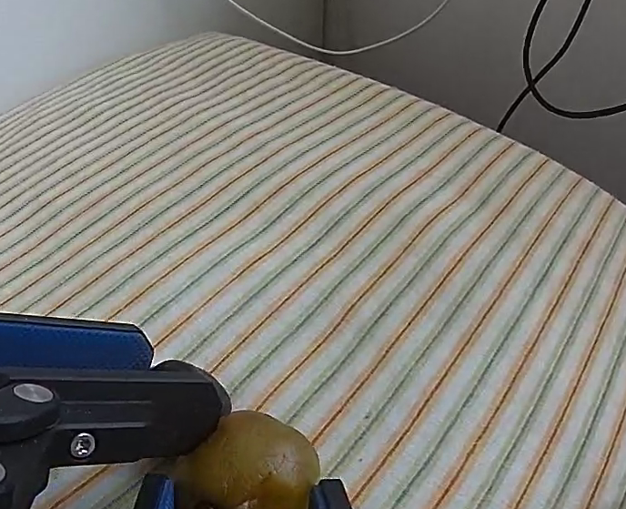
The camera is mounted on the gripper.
the spot at [498, 170] or the spot at [268, 461] farther away: The spot at [498, 170]
which farther the spot at [602, 330] or the spot at [279, 390]: The spot at [602, 330]
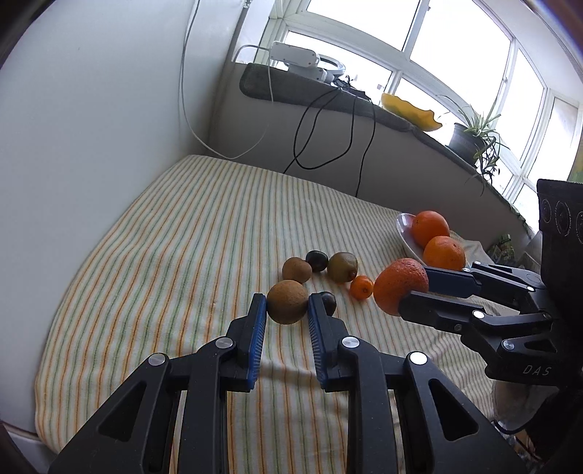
the spot at [403, 303] or the spot at [148, 204] farther away: The spot at [148, 204]
which farther the spot at [267, 87] or the spot at [107, 307]: The spot at [267, 87]
